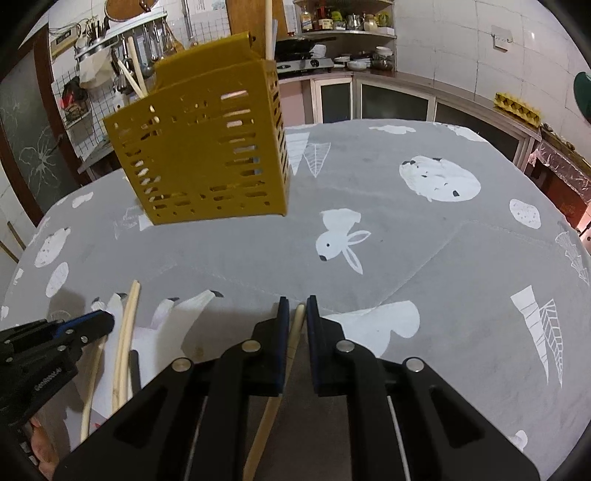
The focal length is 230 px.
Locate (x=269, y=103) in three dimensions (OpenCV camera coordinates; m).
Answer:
(-0.018, -0.094, 0.133)

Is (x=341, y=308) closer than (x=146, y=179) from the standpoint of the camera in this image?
Yes

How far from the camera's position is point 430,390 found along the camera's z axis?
2.07 inches

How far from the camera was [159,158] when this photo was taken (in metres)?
0.158

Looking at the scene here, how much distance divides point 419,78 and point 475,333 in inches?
60.27

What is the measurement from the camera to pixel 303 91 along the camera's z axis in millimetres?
1055

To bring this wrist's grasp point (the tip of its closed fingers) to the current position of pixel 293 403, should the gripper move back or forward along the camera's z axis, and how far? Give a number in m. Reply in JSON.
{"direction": "back", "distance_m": 0.031}

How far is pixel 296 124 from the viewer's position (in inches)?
46.61

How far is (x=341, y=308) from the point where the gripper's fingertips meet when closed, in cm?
2.7

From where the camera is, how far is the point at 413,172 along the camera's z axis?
22.3 centimetres

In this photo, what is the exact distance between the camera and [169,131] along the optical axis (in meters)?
0.141

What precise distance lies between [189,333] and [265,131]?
0.147 m

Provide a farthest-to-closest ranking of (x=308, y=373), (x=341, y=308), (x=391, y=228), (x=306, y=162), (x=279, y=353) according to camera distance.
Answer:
(x=306, y=162)
(x=391, y=228)
(x=341, y=308)
(x=308, y=373)
(x=279, y=353)

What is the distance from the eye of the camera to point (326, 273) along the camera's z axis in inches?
5.95

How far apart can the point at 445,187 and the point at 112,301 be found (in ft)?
1.141

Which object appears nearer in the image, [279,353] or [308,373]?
[279,353]

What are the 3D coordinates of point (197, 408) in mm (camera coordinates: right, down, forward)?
(-33, 55, 55)

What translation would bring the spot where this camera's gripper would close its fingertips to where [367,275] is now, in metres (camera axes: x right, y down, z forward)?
(0.047, -0.015, 0.017)

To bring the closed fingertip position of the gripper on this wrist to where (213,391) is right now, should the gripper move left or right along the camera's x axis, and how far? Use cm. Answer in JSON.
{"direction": "left", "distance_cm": 2.6}

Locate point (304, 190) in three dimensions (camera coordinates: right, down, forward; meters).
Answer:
(0.008, -0.051, 0.217)

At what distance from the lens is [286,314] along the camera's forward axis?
0.344ft

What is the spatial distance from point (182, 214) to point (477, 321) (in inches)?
10.32

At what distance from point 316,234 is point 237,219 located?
0.074m

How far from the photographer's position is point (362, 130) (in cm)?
30.4

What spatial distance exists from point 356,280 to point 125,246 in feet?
0.752

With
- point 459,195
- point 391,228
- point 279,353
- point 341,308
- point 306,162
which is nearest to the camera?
point 279,353
